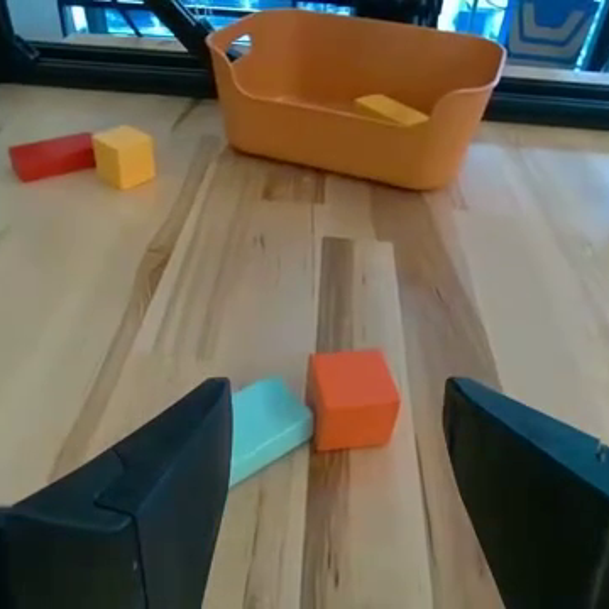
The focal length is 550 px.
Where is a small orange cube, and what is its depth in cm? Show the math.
Location: (352, 395)
Opposite edges: (348, 352), (357, 447)
Size in the image = √((357 - 348)² + (447 - 352)²) = 95 px
Real size ≈ 3.8 cm
Depth = focal length · real size / size in the image = 550 · 3.8 / 95 = 22.0 cm
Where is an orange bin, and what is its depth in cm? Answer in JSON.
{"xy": [322, 60], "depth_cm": 48.2}
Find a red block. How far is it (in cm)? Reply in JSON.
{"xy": [63, 154], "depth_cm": 38.2}
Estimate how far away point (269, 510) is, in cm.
20.2
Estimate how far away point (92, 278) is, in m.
0.301
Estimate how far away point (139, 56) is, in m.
0.546
